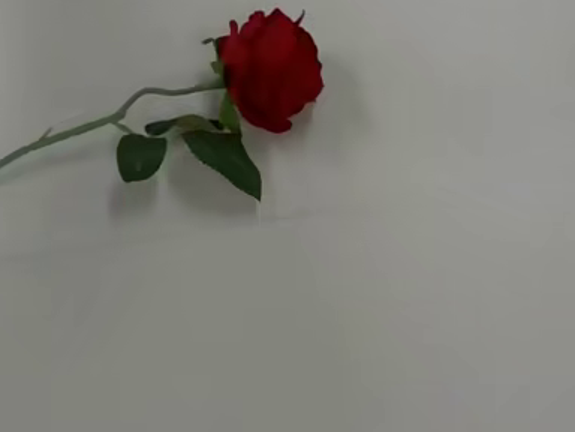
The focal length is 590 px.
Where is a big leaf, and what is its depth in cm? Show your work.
Pixel: (226, 155)
Endpoints: (194, 130), (260, 177)
Apparent span = √((260 − 194)² + (177 − 130)²) = 81 px
Actual span ≈ 5.4 cm
Depth = focal length × actual span ÷ apparent span = 590 × 5.4 ÷ 81 = 39.3 cm
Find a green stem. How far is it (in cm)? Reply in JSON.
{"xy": [122, 111], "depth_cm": 44.8}
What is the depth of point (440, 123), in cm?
39.4
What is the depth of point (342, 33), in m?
0.435
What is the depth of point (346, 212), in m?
0.385
